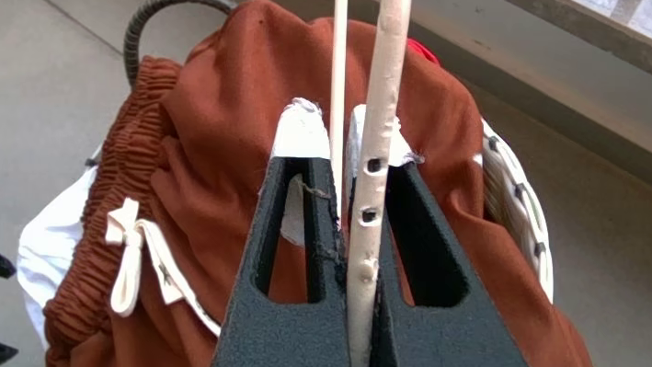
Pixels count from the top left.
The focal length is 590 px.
What distance is pixel (x=44, y=198) from the camera at (centimeters)? Reply in plain English.
Pixel (x=44, y=198) has a depth from the camera of 85.0 cm.
Less than 76 cm between the lens and pixel (x=201, y=255)?
yes
Identify the one closer to the camera: pixel (x=169, y=172) or pixel (x=605, y=207). Reply in plain English.
Between pixel (x=169, y=172) and pixel (x=605, y=207), the one that comes first in depth is pixel (x=169, y=172).
Which is the closer of the two, pixel (x=88, y=248) or pixel (x=583, y=211)? Reply in plain English.
Of pixel (x=583, y=211) and pixel (x=88, y=248), the one nearer the lens is pixel (x=88, y=248).
Distance of pixel (x=44, y=198) relative to pixel (x=201, y=255) (centimeters)? Reply in plain English.
Straight-line distance, pixel (x=201, y=255) to pixel (x=44, y=198): 59.1 cm.
